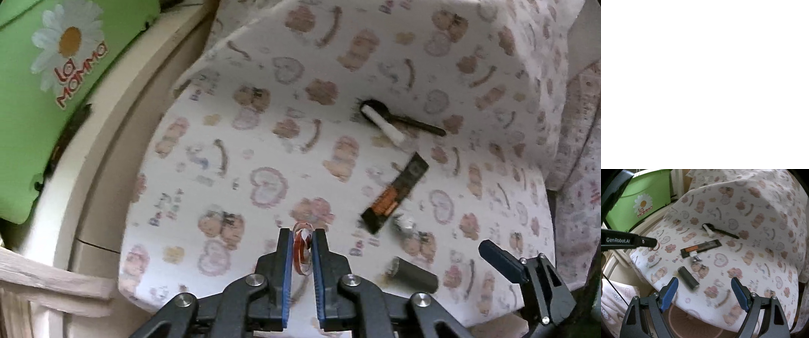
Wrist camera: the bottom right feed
Operator: Is the separation between the dark cylinder near (688, 278) and the camera under 4 in? Format: JSON
Robot: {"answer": false}
Operator: Can you tell how far point (692, 238) is from the camera in inches? Format: JSON
Robot: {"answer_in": 8.6}
Operator: Tell me which of point (664, 212) and point (735, 228) is more distant from the lens. Format: JSON
Robot: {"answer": "point (664, 212)"}
Operator: Is point (725, 275) nearer to the camera than point (763, 252), or the other way round? Format: JSON
Robot: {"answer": "point (725, 275)"}
Operator: If I'm looking through this camera, how far away is point (719, 264) in inches? Format: JSON
Robot: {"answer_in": 6.6}
Operator: Point (657, 272) — depth in inches? Format: JSON
Robot: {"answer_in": 6.1}
Operator: What is the Euclidean distance between point (735, 228) and the dark cylinder near (688, 278) in inches? Format: JSON
Robot: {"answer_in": 7.3}
Operator: Judging from the image, how far is point (763, 252) from point (719, 264) in inches? Format: JSON
Robot: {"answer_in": 5.6}
